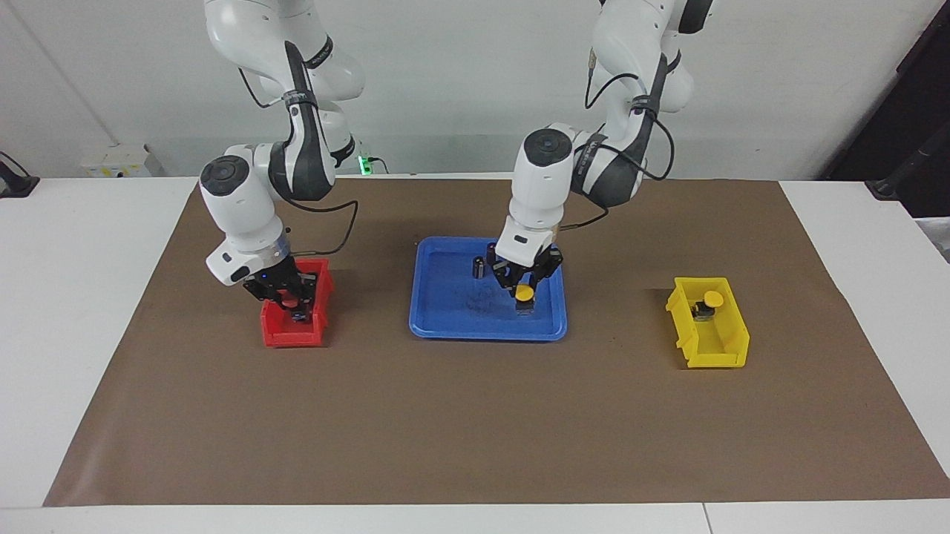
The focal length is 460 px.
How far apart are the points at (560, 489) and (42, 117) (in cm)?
224.4
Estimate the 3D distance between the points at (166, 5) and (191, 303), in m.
1.06
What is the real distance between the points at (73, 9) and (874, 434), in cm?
237.7
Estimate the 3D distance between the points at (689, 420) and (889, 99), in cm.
181.8
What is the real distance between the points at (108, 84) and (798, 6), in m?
2.42
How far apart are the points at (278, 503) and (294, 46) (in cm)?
76.5
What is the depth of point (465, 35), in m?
1.55
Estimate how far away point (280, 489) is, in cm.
79.1
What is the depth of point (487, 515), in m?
0.77
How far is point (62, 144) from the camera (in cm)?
182.7
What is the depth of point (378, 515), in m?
0.77
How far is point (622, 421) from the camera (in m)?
0.87
